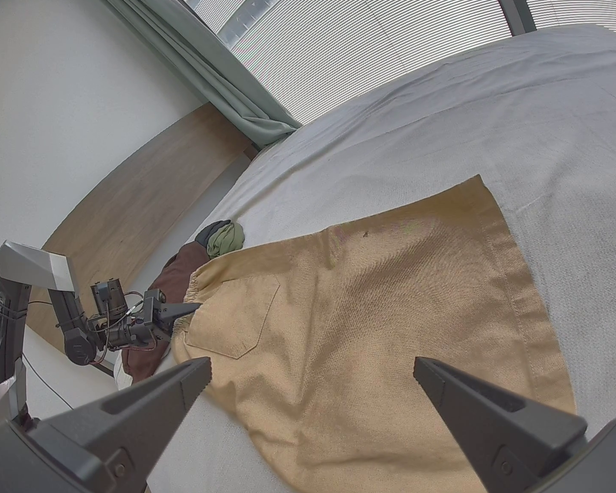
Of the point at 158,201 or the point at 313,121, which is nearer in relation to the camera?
the point at 158,201

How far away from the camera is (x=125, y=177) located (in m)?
0.81

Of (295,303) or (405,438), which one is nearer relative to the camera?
(405,438)

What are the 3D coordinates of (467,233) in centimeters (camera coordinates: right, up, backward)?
(14.2, 1.2, -17.0)

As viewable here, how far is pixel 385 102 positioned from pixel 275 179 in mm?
426

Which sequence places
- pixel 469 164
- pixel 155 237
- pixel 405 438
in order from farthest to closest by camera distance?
pixel 155 237, pixel 469 164, pixel 405 438

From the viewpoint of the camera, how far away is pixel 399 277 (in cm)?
19.1

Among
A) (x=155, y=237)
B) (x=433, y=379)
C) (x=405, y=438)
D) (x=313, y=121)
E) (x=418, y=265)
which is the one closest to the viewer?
(x=433, y=379)

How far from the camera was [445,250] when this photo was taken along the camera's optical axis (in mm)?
179

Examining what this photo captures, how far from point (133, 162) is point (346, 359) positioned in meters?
1.18

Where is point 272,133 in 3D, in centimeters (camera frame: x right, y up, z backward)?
(-20.2, 64.7, -118.4)

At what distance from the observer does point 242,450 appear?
16.8 cm

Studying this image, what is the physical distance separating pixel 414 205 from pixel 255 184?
2.300 feet

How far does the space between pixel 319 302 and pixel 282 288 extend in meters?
0.07

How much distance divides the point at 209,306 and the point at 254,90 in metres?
1.22

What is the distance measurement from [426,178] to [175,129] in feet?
4.16

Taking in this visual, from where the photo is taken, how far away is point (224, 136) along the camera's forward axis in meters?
1.22

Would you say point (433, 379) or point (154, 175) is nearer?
point (433, 379)

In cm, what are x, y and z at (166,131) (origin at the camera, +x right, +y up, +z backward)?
(-74.6, 60.7, -97.1)

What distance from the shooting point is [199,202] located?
1.07 metres

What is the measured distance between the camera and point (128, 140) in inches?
33.15

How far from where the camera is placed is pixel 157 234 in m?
0.88

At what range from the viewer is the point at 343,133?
57.8 centimetres
